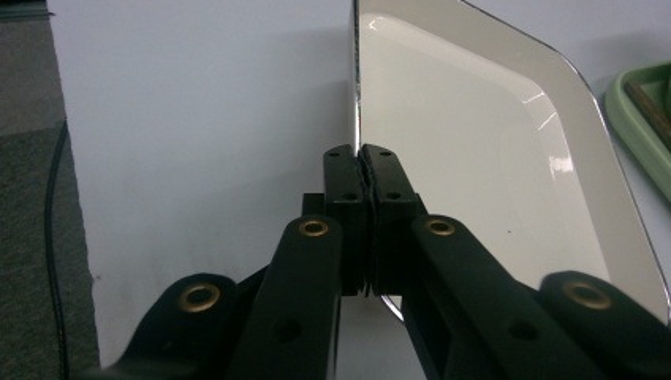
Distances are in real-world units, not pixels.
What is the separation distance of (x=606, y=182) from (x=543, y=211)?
0.128ft

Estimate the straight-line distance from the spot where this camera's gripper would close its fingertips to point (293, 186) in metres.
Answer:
0.043

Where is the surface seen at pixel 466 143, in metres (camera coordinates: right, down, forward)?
(0.069, -0.025, 0.180)

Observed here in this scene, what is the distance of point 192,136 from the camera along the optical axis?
0.145 meters

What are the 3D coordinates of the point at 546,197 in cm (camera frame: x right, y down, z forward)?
(11.2, 0.4, 18.1)

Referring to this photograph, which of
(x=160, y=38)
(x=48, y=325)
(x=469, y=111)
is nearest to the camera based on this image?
(x=160, y=38)

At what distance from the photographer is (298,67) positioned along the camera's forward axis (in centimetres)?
17.2

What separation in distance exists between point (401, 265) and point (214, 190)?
8.5 centimetres

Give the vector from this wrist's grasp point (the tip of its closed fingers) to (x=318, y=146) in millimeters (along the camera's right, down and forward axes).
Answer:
(-12, -15, 47)

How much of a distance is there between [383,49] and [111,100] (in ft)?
0.447

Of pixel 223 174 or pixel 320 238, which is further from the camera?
pixel 223 174

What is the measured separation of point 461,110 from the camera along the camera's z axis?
0.188 metres

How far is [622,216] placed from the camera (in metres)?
0.172

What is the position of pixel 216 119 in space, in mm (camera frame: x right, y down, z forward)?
(-53, -31, 150)

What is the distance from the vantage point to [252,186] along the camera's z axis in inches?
5.56

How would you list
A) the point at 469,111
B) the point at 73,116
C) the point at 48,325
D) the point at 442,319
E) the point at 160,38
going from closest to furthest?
the point at 442,319
the point at 73,116
the point at 160,38
the point at 469,111
the point at 48,325

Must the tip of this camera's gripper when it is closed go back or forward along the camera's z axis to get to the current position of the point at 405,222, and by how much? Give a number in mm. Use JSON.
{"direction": "back", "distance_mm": 25}

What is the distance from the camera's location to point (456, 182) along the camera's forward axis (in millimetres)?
169

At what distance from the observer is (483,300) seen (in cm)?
5.6

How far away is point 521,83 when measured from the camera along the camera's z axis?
0.686 feet

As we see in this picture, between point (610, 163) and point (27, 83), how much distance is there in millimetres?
994

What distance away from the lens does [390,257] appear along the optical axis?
85 millimetres

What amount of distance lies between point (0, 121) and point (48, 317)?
0.414 metres

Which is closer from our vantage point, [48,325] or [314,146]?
[314,146]

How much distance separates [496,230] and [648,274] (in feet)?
0.239

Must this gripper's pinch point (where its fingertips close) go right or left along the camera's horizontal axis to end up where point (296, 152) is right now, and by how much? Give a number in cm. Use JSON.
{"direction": "left", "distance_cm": 2.2}

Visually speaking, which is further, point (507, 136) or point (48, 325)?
point (48, 325)
